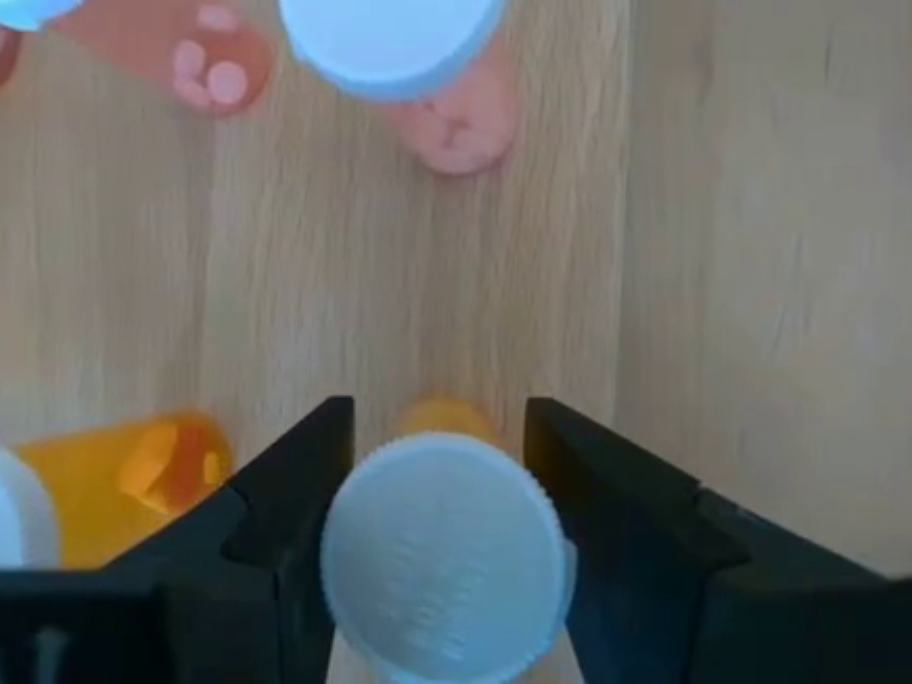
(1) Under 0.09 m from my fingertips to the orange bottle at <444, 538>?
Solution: yes
